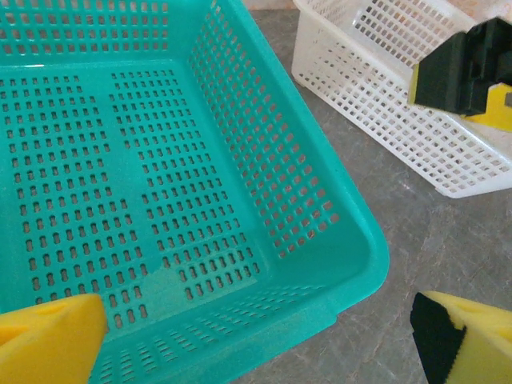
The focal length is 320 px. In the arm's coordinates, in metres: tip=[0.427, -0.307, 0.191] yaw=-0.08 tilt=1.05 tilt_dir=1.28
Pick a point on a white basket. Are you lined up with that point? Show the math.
White basket: at (358, 48)
Where the gripper would land, going straight down: (204, 341)
Error right in the image ≈ 0.129 m
Error up in the image ≈ 0.273 m
Image right, in the arm's axes = (cos(yaw), sin(yaw)) = (cos(-0.08), sin(-0.08)) = (0.997, -0.080)
Image up, in the arm's axes = (-sin(yaw), cos(yaw)) = (0.080, 0.997)
Move = error right × image right + error up × image up = 0.129 × (0.997, -0.080) + 0.273 × (0.080, 0.997) = (0.150, 0.262) m
Goal = tip + move = (0.427, -0.307) + (0.150, 0.262) = (0.577, -0.045) m
Length of the move = √(0.150² + 0.262²) = 0.302 m
Lined up (within 0.02 m)? 0.302 ≥ 0.02, so no
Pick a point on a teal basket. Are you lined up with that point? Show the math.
Teal basket: at (177, 187)
Where the gripper would land, going straight down: (204, 341)
Error right in the image ≈ -0.020 m
Error up in the image ≈ 0.140 m
Image right, in the arm's axes = (cos(yaw), sin(yaw)) = (cos(-0.08), sin(-0.08)) = (0.997, -0.080)
Image up, in the arm's axes = (-sin(yaw), cos(yaw)) = (0.080, 0.997)
Move = error right × image right + error up × image up = -0.020 × (0.997, -0.080) + 0.140 × (0.080, 0.997) = (-0.009, 0.141) m
Goal = tip + move = (0.427, -0.307) + (-0.009, 0.141) = (0.418, -0.166) m
Length of the move = √((-0.009)² + 0.141²) = 0.141 m
Lined up (within 0.02 m)? 0.141 ≥ 0.02, so no
